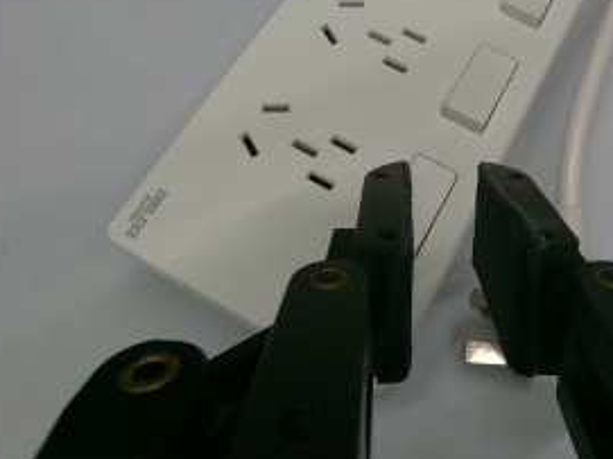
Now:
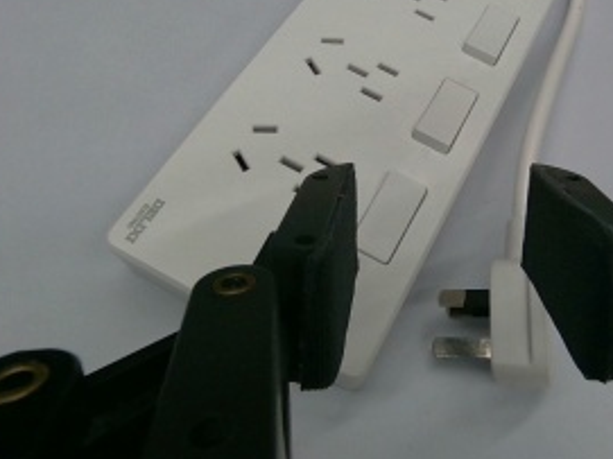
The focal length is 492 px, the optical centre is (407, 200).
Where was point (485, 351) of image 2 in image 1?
hidden
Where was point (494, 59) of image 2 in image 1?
[537, 21]
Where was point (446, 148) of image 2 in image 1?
[480, 126]
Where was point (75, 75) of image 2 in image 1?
[80, 50]
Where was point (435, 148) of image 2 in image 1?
[468, 127]
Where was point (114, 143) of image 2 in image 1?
[121, 124]
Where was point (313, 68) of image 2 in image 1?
[329, 37]
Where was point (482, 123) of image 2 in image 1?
[523, 96]
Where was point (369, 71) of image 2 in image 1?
[393, 38]
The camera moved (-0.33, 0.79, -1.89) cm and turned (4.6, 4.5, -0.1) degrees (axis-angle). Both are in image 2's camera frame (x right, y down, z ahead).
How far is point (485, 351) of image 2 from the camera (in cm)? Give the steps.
Match in image 1: hidden, so can't triangulate
Depth: about 15.4 cm
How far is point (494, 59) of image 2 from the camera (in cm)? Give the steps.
Match in image 1: (537, 21)
Lens distortion: small
With the camera's turn undone = (537, 21) rotated by (-4.6, -4.5, 0.1) degrees = (494, 67)
Shift in y = 67 - 59 = 8 px, too small to triangulate
Depth: about 18.6 cm
